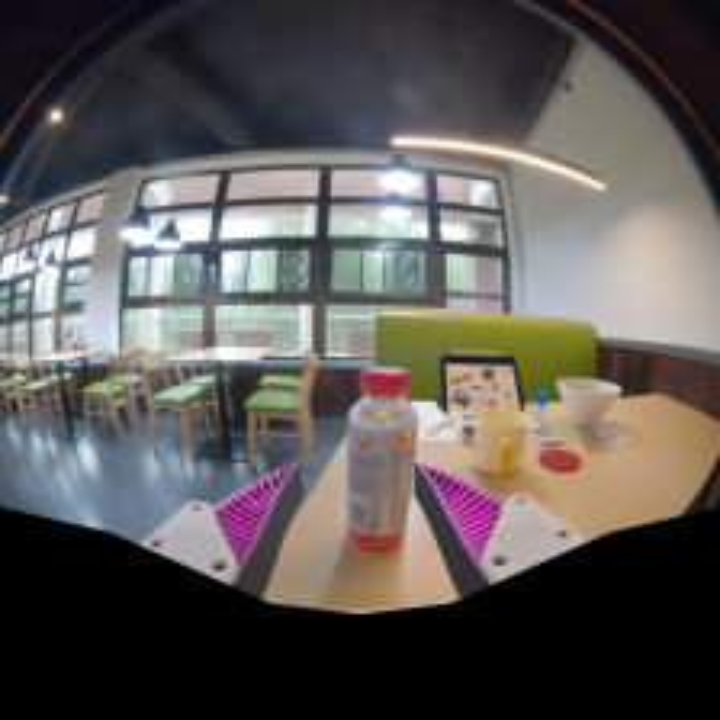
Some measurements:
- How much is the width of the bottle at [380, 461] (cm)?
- About 5.5 cm
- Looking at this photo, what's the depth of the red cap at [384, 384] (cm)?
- About 22.8 cm
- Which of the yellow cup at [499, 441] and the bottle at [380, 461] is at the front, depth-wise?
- The bottle
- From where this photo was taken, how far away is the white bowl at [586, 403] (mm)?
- About 481 mm
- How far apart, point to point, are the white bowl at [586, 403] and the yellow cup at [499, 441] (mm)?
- About 333 mm
